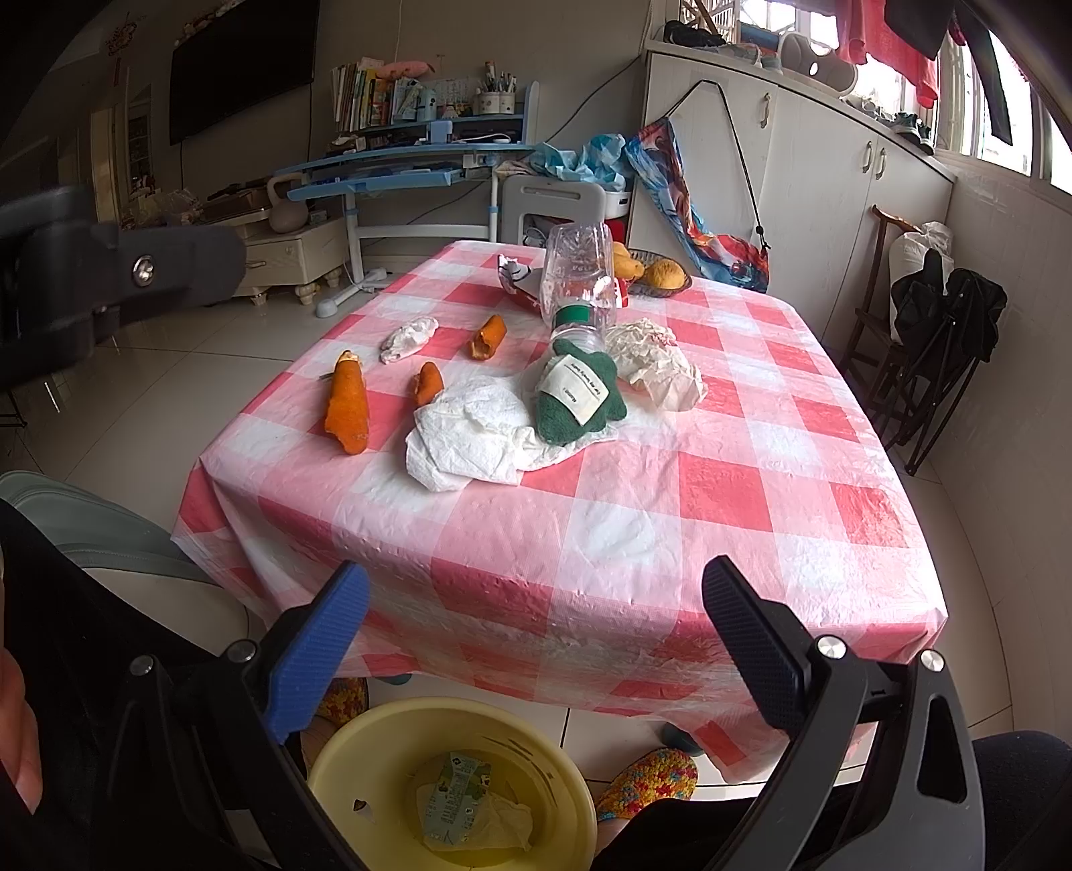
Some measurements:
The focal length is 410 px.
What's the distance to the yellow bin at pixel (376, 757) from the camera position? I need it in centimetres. Approximately 28.9 centimetres.
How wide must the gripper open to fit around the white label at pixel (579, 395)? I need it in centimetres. I'd estimate 3.9 centimetres.
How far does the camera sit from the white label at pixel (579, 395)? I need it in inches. Maybe 9.3 inches.
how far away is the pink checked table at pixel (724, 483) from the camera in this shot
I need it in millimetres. 229 millimetres, roughly.
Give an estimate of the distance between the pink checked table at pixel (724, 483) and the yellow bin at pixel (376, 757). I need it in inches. My estimate is 15.2 inches.
